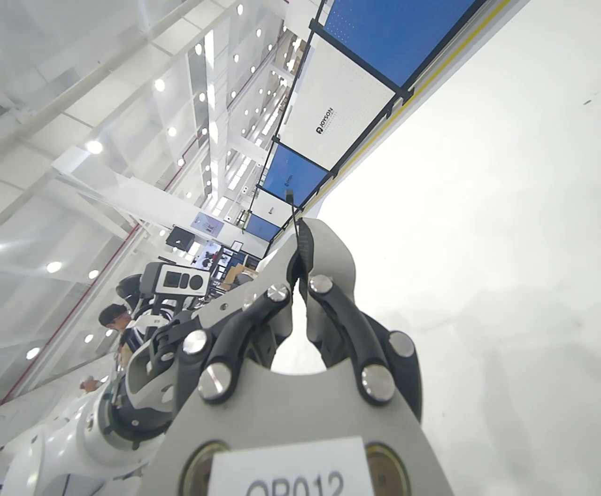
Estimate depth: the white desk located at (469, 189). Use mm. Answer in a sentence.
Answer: Looking through the camera, the white desk located at (469, 189) is about 209 mm away.
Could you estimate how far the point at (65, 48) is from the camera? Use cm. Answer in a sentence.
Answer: The z-distance from the camera to the point at (65, 48) is 397 cm.
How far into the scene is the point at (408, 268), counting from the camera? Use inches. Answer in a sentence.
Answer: The camera sees the point at (408, 268) at a depth of 9 in.
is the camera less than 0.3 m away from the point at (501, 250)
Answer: yes
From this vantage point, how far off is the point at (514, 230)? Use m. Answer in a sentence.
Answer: The z-distance from the camera to the point at (514, 230) is 0.16 m.
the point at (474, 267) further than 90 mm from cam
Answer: yes
